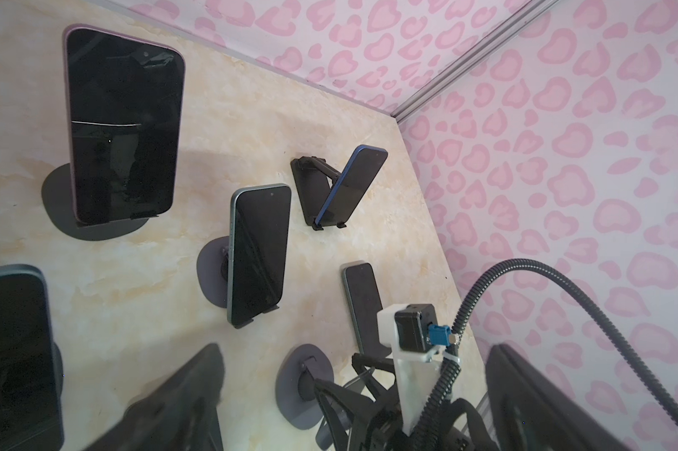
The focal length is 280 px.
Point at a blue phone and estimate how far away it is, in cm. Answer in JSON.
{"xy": [366, 160], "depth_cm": 40.9}
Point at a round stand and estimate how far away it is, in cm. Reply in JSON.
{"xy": [296, 401], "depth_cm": 34.6}
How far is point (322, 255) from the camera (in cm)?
46.1
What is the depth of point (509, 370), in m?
0.083
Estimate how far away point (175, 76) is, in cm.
22.8
